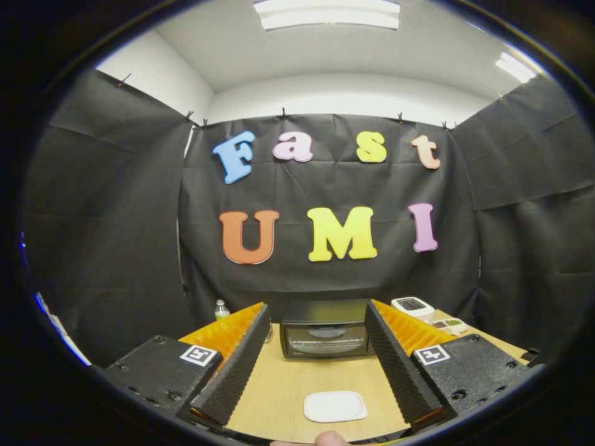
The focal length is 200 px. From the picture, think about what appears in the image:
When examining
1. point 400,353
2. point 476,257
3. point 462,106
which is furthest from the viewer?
point 462,106

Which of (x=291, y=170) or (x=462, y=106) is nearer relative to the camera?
(x=291, y=170)

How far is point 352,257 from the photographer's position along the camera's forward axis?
0.972 m

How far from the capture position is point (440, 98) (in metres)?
1.329

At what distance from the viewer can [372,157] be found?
1.070 meters

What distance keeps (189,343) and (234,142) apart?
1267 millimetres

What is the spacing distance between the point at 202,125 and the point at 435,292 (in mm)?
1965

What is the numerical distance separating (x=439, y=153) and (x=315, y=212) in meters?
1.019

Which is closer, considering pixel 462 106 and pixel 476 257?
pixel 476 257

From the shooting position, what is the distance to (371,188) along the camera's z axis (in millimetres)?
1040

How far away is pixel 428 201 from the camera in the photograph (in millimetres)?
987

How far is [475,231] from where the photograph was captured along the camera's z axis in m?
0.910

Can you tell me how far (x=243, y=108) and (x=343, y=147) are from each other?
4.047 ft

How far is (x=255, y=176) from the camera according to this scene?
3.536 feet

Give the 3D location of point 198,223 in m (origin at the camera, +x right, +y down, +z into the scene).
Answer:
(-0.547, 0.000, 0.996)

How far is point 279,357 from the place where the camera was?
1.798ft

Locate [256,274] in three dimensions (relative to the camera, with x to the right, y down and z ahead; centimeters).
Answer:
(-21.1, 29.5, 97.0)
